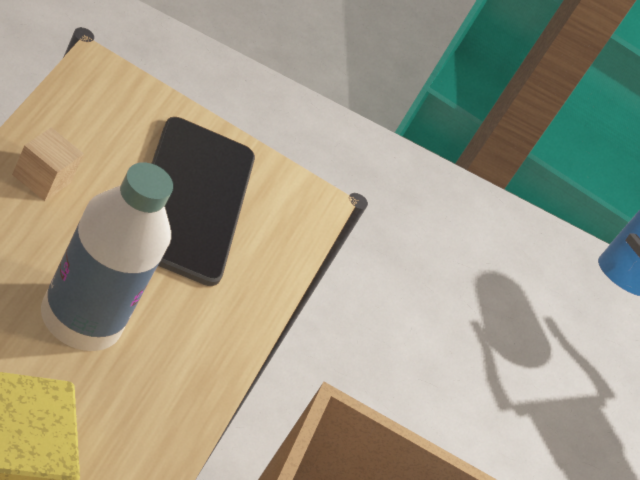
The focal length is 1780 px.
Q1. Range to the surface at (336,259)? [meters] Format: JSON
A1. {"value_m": 1.93}

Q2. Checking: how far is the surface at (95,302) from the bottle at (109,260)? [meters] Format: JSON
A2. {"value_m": 0.04}

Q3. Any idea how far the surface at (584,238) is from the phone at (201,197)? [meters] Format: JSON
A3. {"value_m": 0.93}

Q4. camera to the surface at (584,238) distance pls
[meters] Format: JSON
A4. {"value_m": 2.13}

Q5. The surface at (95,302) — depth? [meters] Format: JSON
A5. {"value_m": 1.13}

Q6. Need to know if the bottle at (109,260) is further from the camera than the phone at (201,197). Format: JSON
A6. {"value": false}

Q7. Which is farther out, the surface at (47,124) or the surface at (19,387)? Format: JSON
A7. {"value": "surface at (47,124)"}

